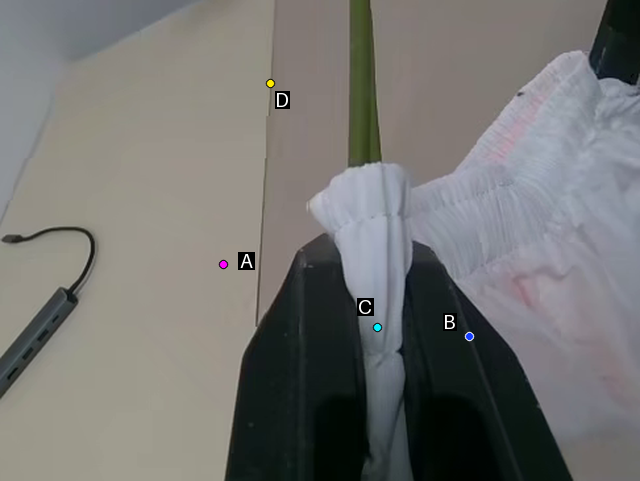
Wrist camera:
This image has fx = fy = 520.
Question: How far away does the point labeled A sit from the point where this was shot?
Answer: 41.6 centimetres

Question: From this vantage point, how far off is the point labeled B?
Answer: 6.5 centimetres

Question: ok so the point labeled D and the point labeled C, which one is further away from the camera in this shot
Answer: The point labeled D

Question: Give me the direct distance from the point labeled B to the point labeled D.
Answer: 49.3 centimetres

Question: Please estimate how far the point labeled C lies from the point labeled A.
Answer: 35.7 centimetres

